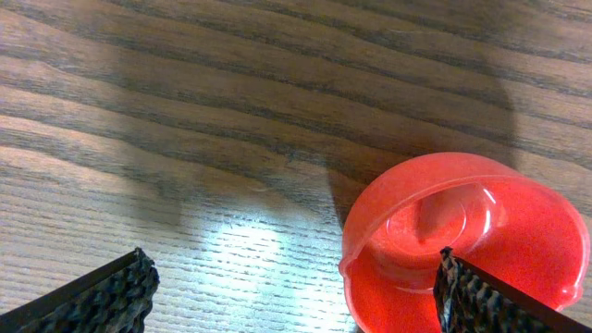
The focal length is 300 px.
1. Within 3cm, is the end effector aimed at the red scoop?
no
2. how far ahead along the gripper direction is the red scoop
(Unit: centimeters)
Approximately 1.7cm.
